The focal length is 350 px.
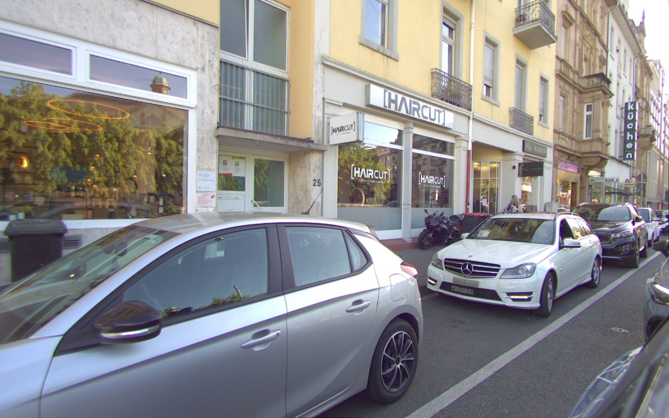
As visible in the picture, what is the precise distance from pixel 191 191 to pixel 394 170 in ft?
19.3

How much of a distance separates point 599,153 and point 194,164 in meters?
23.5

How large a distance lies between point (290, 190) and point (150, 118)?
3943 mm

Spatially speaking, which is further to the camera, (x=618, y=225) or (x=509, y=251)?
(x=618, y=225)

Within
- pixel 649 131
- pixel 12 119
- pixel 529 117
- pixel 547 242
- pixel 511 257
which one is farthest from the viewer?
pixel 649 131

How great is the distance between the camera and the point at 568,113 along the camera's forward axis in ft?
64.6

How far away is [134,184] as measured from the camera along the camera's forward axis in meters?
9.38

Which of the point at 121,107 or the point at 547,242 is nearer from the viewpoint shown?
the point at 547,242

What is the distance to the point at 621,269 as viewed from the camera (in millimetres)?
8490

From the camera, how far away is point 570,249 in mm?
5511

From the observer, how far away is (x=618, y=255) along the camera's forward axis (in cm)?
866

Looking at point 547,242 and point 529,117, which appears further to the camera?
point 529,117

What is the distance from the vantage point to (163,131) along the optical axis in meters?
7.75

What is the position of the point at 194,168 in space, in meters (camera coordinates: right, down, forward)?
(-2.38, -0.62, 6.06)

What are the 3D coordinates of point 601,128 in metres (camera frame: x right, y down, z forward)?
(16.10, -4.34, 20.50)

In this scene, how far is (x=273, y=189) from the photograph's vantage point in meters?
8.84

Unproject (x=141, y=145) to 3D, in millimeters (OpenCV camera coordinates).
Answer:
(-5069, -1545, 9296)

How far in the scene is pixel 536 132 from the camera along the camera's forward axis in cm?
1632

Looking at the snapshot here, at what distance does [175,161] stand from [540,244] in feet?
22.2

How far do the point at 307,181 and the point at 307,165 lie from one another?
1.12 ft

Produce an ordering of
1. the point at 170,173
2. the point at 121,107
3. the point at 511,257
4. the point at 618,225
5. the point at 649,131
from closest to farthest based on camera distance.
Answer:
the point at 511,257
the point at 121,107
the point at 170,173
the point at 618,225
the point at 649,131

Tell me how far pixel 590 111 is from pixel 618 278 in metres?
18.3

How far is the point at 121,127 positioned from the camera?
11.0 meters
